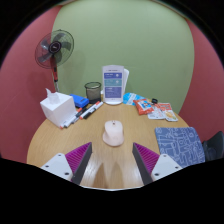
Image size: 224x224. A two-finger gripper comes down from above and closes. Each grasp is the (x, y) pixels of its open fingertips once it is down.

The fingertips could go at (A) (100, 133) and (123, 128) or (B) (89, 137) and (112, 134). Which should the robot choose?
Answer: A

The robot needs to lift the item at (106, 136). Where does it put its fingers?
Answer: [[100, 134], [124, 132]]

